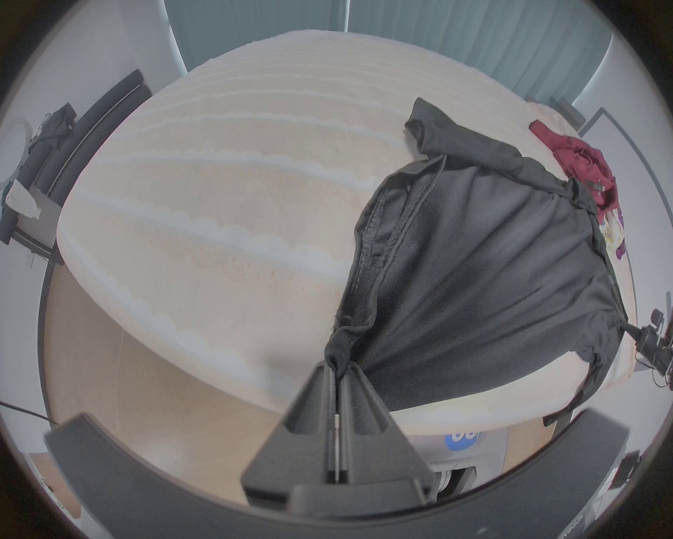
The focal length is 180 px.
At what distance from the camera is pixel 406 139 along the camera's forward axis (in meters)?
0.16

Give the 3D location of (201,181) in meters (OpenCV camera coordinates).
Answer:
(-0.119, -0.078, 0.129)

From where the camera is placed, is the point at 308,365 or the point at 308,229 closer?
the point at 308,365

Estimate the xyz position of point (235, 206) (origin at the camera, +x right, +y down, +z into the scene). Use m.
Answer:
(-0.075, -0.046, 0.121)

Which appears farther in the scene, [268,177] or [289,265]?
[268,177]

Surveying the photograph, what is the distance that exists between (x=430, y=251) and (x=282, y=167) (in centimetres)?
13.0

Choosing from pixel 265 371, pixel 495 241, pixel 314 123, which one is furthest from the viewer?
pixel 314 123

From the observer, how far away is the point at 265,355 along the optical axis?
94 mm

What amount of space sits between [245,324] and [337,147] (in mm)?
160

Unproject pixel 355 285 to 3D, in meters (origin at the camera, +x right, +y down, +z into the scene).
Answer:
(0.012, 0.010, 0.104)

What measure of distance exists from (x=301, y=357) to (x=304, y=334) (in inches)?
0.52

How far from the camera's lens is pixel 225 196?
0.12 m

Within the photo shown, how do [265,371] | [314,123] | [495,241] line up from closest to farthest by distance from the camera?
[265,371]
[495,241]
[314,123]

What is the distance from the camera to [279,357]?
94 mm

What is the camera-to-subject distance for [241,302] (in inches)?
3.99

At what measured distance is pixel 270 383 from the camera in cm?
8.9

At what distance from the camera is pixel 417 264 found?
109 mm

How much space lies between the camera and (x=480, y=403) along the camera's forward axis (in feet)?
0.28

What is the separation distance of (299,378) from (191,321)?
0.08 m

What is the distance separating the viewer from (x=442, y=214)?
0.12 m

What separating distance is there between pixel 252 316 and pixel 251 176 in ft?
0.36

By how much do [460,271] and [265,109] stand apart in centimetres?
26.6
